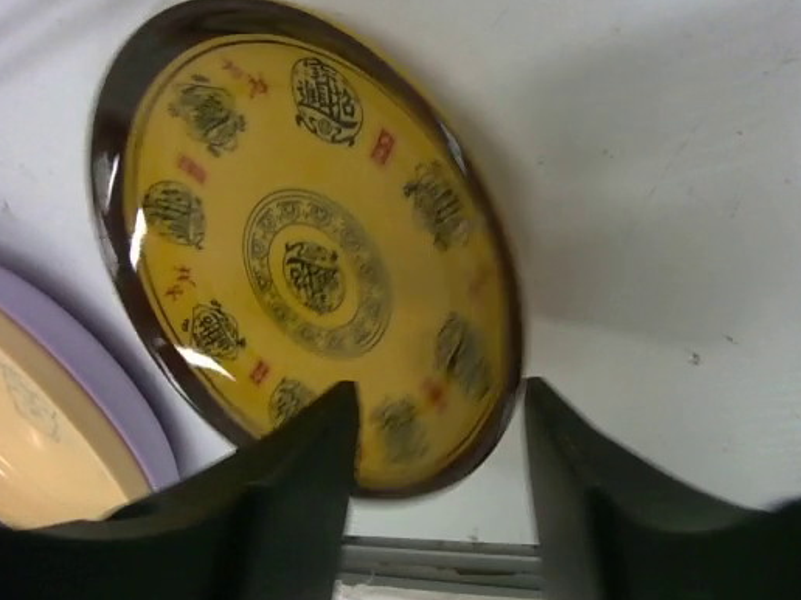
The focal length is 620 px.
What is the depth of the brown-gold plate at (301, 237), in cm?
17.3
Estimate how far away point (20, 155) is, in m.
0.22
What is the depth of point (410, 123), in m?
0.14
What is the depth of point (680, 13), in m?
0.12
